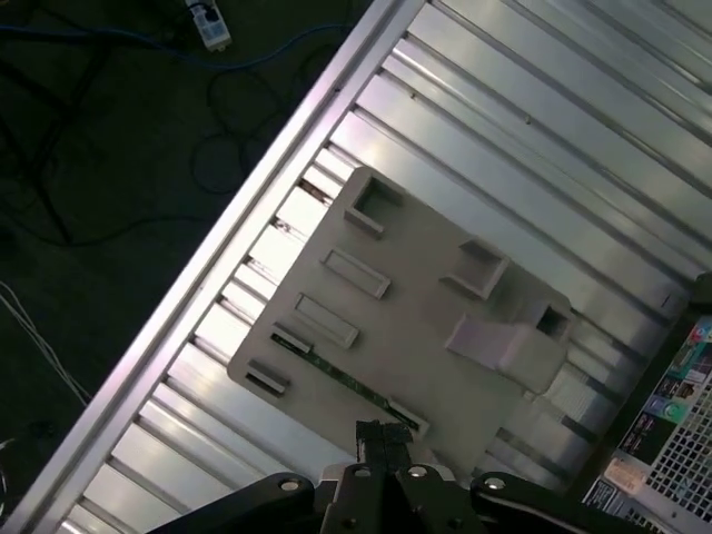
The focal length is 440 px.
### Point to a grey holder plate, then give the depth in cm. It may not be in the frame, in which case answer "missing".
[418, 307], 36.5 centimetres

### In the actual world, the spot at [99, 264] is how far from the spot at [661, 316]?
124.9 centimetres

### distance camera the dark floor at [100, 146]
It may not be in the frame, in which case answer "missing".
118.8 centimetres

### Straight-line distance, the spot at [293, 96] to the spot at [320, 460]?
107.3 centimetres

